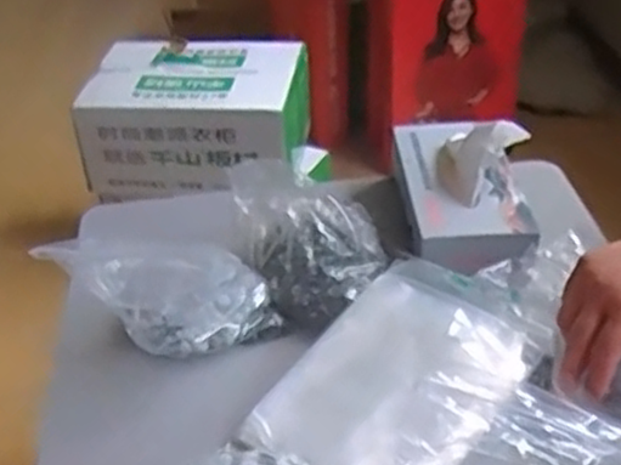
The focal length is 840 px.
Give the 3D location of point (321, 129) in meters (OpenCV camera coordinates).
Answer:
(0.024, -0.228, 1.863)

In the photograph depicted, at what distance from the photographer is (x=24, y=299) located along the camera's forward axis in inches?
59.90

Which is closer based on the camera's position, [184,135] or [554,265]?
[554,265]

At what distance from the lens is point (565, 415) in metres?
0.60

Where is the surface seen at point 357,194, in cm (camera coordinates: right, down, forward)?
(5.7, -4.6, 103.1)

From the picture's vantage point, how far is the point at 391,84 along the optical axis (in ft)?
5.59

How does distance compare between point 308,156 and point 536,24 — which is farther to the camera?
point 536,24

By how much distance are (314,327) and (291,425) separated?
4.71 inches

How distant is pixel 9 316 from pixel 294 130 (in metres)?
0.62

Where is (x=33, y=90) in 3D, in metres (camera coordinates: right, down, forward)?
(-0.633, -0.325, 1.871)

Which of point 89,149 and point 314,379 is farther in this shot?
point 89,149

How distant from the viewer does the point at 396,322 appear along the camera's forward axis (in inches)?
31.23

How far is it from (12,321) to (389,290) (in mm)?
930

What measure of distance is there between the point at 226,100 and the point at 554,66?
3.439ft

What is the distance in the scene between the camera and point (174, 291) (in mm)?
816

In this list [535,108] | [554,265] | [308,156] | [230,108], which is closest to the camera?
[554,265]

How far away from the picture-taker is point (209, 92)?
4.637 ft

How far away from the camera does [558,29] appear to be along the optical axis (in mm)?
2281

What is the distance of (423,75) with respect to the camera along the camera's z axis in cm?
171.5

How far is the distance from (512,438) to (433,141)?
0.47m

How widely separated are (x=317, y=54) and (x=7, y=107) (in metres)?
0.70

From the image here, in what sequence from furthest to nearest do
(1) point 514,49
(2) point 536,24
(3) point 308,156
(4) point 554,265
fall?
(2) point 536,24 → (1) point 514,49 → (3) point 308,156 → (4) point 554,265

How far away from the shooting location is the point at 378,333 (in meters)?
0.79
